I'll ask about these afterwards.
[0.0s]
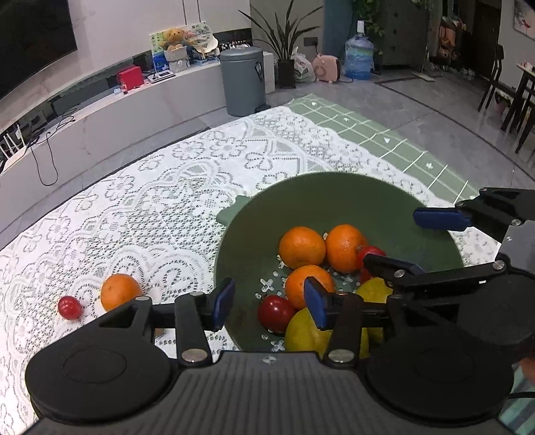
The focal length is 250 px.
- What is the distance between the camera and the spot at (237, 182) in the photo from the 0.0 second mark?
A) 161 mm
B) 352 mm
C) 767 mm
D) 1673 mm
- B
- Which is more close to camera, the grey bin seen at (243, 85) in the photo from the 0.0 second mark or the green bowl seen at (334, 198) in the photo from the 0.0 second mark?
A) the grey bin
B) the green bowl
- B
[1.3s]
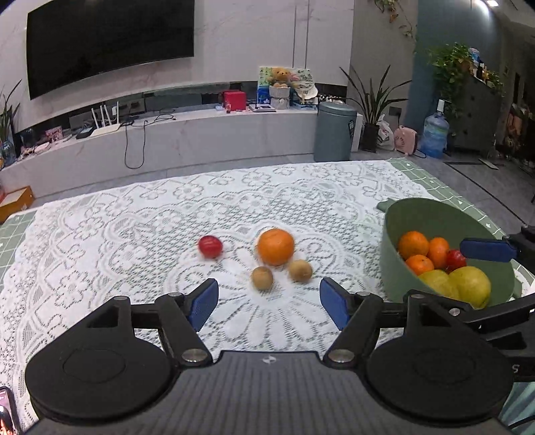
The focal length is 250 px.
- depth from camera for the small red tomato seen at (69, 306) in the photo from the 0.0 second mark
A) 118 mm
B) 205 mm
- B
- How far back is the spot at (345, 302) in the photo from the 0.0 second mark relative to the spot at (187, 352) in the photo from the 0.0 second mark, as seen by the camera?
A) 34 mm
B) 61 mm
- A
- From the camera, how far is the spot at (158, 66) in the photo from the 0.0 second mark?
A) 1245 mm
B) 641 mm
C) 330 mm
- A
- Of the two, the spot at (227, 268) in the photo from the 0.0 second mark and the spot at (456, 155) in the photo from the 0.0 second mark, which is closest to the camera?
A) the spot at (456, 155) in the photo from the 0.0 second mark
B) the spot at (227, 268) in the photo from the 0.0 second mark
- B
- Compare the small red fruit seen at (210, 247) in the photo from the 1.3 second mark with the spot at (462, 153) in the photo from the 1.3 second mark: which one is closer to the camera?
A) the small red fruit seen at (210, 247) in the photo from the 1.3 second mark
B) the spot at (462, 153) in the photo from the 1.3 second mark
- A
